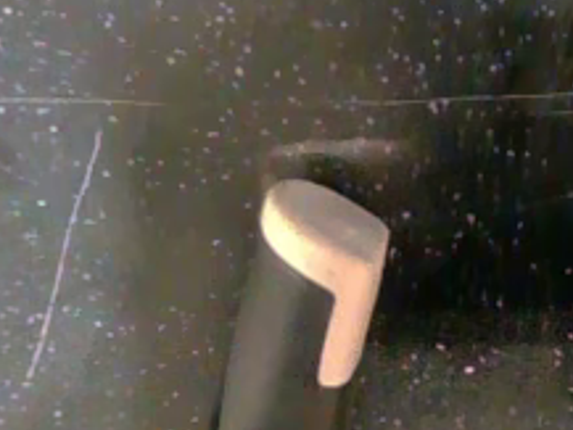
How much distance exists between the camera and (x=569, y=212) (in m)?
0.096

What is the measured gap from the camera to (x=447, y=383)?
0.341ft

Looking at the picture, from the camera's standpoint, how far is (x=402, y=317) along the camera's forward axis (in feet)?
0.339

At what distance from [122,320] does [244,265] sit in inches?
0.64

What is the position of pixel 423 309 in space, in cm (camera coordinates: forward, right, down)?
(10.3, 1.7, 1.1)

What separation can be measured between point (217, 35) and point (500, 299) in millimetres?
45

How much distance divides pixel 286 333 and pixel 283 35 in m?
0.034

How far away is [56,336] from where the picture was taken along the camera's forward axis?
0.113m

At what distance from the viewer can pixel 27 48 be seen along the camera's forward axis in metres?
0.107

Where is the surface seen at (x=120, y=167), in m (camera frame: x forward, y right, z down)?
(0.108, -0.019, -0.006)

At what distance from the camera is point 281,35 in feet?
0.327

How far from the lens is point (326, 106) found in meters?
0.100

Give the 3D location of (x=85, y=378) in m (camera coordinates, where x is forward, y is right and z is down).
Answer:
(0.113, -0.024, 0.020)

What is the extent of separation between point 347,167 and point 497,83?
0.80 inches

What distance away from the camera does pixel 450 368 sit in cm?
10.3

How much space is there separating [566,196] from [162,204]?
4.8 centimetres

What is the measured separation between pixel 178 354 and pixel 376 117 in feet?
0.124

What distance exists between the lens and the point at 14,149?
11.0cm
